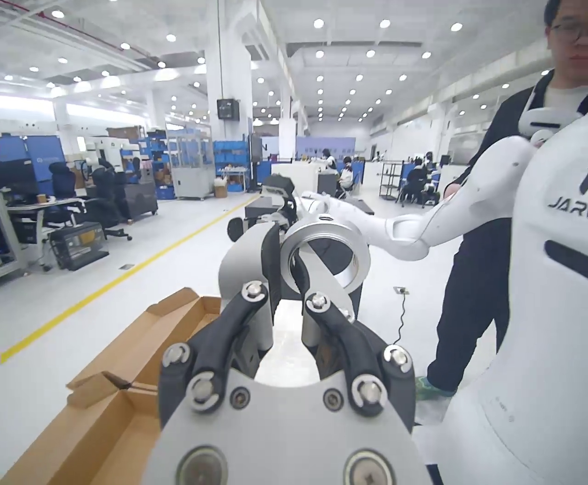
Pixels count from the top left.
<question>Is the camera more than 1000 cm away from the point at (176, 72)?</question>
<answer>nope</answer>
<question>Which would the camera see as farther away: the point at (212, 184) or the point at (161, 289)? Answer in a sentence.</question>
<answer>It's the point at (212, 184).</answer>
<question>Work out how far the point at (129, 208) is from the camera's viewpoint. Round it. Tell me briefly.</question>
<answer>Maybe 390 cm.</answer>
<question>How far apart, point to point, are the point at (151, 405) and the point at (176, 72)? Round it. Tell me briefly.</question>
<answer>Approximately 944 cm.</answer>
